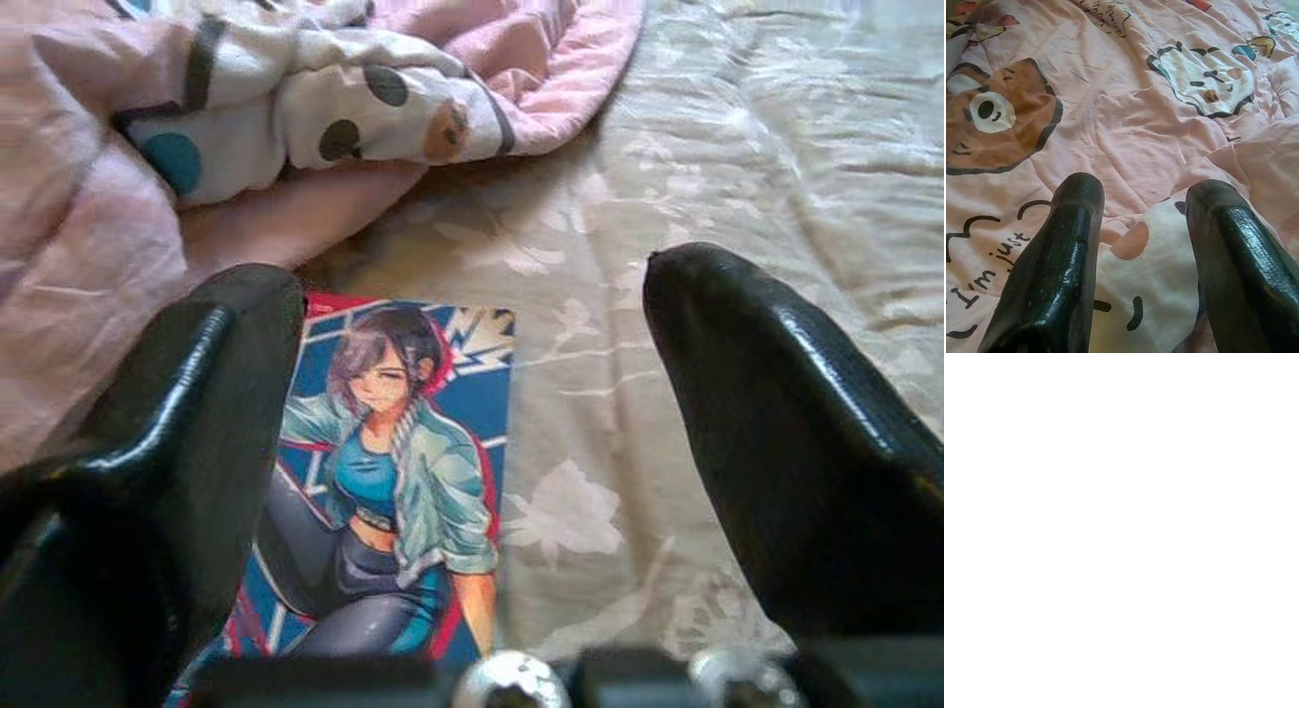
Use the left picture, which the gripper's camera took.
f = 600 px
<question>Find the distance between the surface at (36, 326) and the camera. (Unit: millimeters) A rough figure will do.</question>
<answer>190</answer>
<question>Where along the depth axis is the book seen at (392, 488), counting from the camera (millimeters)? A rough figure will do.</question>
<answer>224</answer>
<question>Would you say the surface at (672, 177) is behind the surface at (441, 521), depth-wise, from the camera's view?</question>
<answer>Yes.</answer>
